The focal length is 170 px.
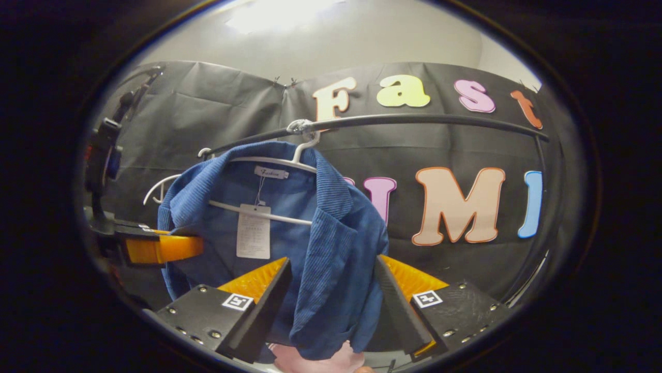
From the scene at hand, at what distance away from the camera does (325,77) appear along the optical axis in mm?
813

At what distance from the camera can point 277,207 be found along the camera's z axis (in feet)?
0.766

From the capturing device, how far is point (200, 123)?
51.9 cm

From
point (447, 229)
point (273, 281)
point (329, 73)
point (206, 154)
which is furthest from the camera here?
point (329, 73)

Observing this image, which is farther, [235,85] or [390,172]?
[235,85]

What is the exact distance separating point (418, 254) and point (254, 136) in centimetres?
61.9

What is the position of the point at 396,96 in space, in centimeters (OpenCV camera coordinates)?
(28.5, -47.3, 58.1)

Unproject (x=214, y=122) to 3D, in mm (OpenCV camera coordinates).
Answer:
(-562, -369, 575)

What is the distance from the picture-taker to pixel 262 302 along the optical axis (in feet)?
0.216

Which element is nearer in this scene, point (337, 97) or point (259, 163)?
point (259, 163)

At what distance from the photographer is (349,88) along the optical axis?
702 mm

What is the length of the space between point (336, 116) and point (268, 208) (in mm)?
652

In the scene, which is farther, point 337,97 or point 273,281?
point 337,97

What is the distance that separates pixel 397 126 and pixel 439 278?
0.665 meters

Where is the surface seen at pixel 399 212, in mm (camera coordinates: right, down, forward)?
(228, 84, 523)

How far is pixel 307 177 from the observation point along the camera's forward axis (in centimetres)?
25.8

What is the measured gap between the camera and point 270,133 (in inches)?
11.51

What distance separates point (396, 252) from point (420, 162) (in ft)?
1.182

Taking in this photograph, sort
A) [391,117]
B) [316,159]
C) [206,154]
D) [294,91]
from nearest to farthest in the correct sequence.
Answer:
[391,117], [316,159], [206,154], [294,91]

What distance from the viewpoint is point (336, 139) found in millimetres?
681

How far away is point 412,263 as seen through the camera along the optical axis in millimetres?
475

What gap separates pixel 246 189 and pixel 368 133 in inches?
21.18

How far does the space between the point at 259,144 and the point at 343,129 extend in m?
0.532
